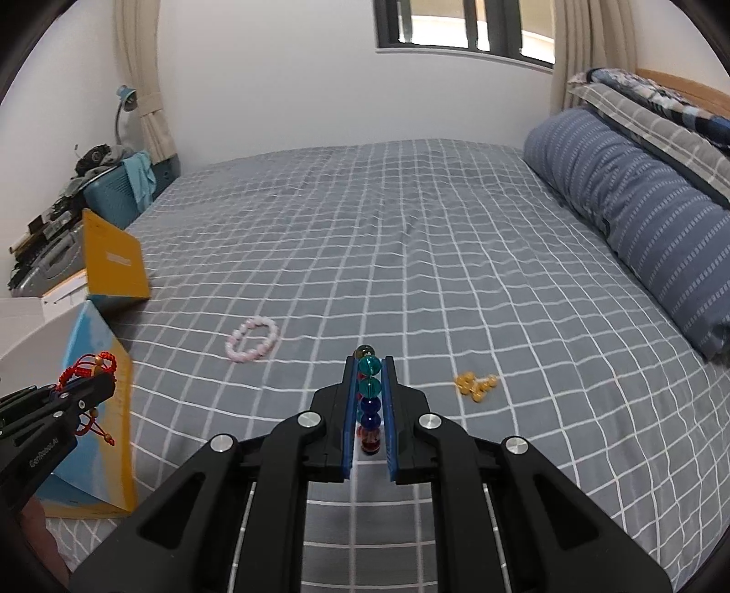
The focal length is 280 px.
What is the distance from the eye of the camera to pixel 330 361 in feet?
0.965

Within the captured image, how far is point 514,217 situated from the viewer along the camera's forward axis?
22.49 inches

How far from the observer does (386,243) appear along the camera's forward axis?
0.500m

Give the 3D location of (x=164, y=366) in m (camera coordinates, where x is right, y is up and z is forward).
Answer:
(-0.271, -0.090, 0.283)

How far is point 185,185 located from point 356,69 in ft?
2.684

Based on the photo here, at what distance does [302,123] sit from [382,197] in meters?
0.580

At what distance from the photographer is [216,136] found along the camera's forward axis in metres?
0.936

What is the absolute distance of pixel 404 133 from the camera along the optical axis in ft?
3.094

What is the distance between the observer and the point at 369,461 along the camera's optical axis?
206 mm

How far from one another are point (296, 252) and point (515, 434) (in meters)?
0.442

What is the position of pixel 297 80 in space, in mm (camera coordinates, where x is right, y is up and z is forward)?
(-288, 826, 808)

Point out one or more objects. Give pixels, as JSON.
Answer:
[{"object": "blue striped rolled duvet", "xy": [639, 215]}, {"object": "multicoloured glass bead bracelet", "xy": [368, 397]}]

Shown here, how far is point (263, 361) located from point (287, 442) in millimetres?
260

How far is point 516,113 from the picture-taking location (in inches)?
32.48

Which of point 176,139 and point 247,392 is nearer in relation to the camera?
point 247,392

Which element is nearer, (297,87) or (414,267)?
(414,267)

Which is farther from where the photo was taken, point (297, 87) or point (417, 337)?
point (297, 87)

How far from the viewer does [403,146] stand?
0.889 m
